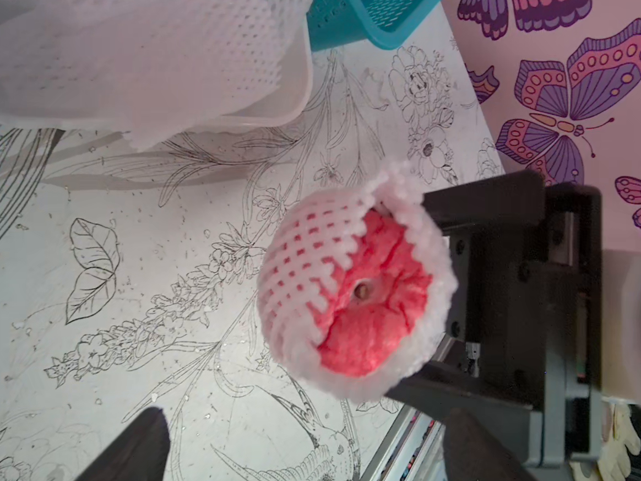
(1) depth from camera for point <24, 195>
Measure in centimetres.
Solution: It's about 23.1 centimetres away.
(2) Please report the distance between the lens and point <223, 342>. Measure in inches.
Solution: Looks like 12.2 inches.
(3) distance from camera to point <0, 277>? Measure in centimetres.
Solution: About 22.3 centimetres.
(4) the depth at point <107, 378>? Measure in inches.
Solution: Estimated at 10.1 inches.
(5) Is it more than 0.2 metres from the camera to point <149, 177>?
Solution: yes
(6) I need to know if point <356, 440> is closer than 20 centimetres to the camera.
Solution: no
